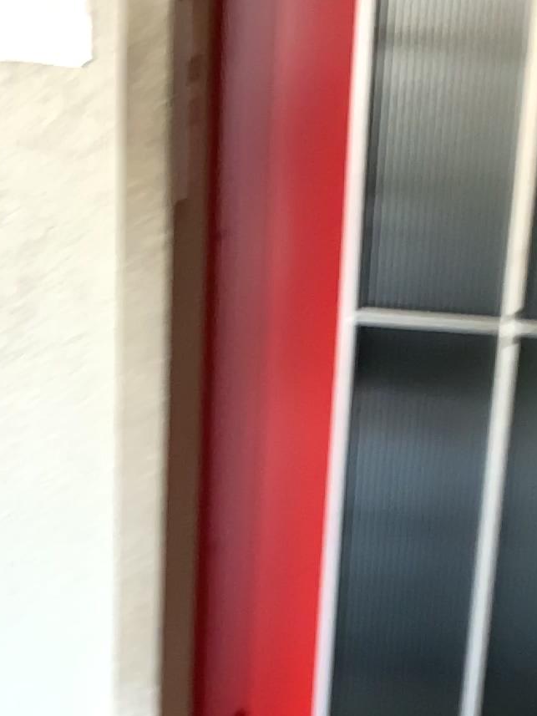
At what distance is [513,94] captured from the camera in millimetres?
2134

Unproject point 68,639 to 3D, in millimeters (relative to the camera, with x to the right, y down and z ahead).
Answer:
(-302, 425, 2031)

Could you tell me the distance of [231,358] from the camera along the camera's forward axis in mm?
2190

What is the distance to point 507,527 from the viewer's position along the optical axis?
7.25 feet

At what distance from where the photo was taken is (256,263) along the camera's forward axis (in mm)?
2168

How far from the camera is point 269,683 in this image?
229 cm

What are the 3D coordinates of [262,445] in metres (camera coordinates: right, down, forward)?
(-0.01, 0.14, 2.22)

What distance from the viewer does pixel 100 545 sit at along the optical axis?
1993mm

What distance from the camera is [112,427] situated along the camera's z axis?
1.95 metres

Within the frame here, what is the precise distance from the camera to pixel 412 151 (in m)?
2.17

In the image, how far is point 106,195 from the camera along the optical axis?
1.90 meters
